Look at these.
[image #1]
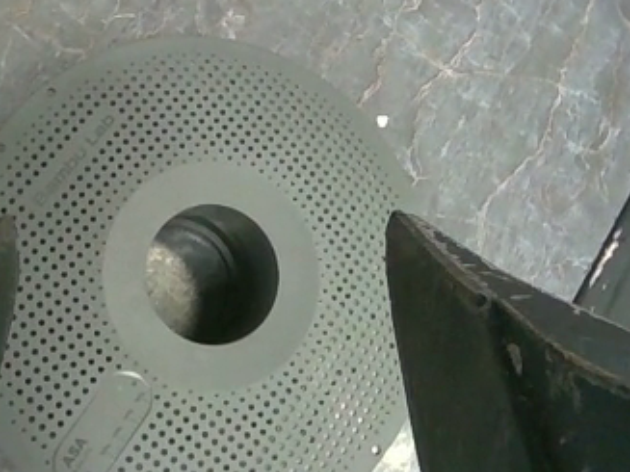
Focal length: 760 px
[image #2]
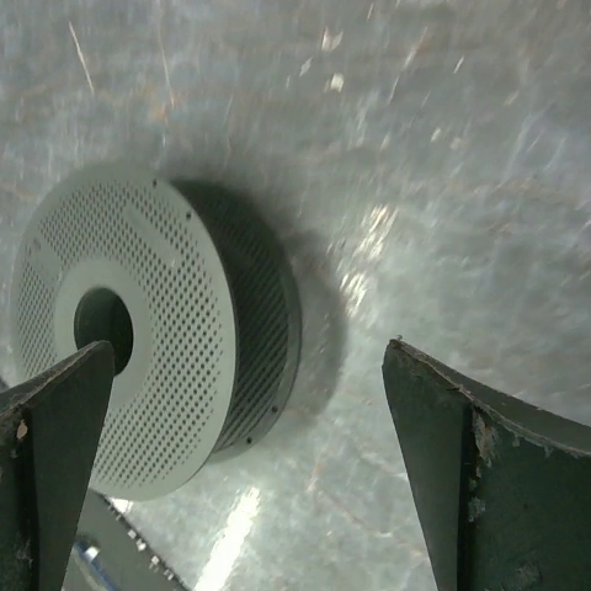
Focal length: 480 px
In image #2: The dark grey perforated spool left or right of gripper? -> left
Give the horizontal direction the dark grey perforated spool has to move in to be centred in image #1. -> right
